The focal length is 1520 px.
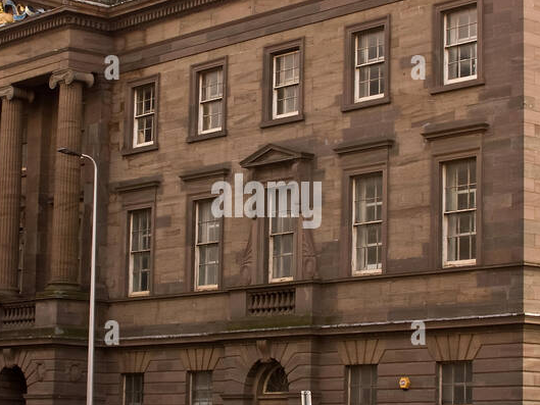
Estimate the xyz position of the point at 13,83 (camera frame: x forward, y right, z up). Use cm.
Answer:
(4721, -796, 371)

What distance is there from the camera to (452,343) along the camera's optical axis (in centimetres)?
3446

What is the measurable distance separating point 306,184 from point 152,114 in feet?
23.6

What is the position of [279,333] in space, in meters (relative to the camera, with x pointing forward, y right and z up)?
(38.29, 0.23, -3.31)

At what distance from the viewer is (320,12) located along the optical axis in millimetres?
39203

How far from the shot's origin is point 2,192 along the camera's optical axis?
154ft

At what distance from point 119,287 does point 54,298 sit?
192cm

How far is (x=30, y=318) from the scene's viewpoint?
45086 millimetres

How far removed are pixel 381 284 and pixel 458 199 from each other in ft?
9.71

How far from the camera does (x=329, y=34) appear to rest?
3894cm

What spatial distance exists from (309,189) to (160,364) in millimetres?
7354

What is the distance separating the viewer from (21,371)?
150 ft

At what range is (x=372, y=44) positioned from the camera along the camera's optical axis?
3796cm

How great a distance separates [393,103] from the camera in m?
36.9

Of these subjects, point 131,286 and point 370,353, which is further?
point 131,286

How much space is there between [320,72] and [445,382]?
353 inches

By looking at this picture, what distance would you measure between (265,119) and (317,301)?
5.30 meters

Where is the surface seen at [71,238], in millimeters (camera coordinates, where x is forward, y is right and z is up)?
(44631, -5834, -1053)

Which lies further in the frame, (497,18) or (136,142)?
(136,142)

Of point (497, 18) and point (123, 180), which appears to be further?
point (123, 180)

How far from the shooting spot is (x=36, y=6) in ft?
152
